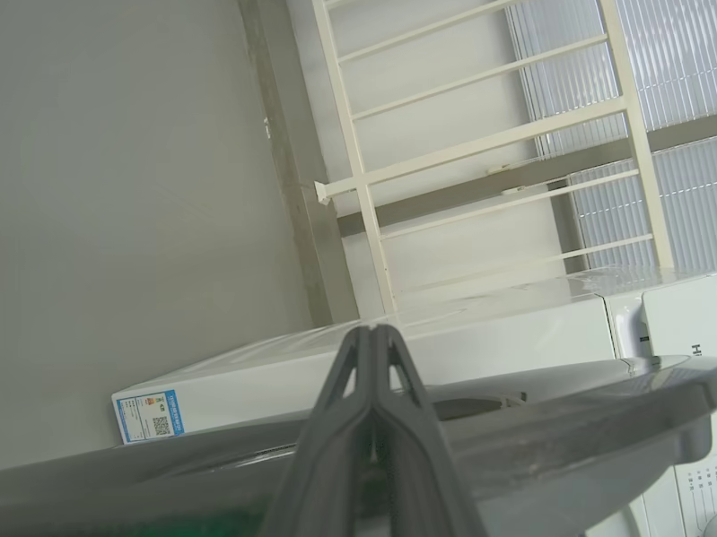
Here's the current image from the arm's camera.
Tell me the distance from the viewpoint to the spot at (x=458, y=137). -> Close to 1137 mm.
Find the real distance, not the image one, between the spot at (x=458, y=137) and the spot at (x=517, y=178). -> The distance is about 190 mm.
the spot at (x=617, y=229) vs the spot at (x=346, y=270), which is further away -> That would be the spot at (x=346, y=270).
What distance separates the spot at (x=517, y=178) from the camera? -> The depth is 1120 mm.
Depth to the spot at (x=592, y=47), please. -> Roughly 1016 mm.
Distance between the spot at (x=346, y=270) and the spot at (x=485, y=76) please -> Close to 646 mm.
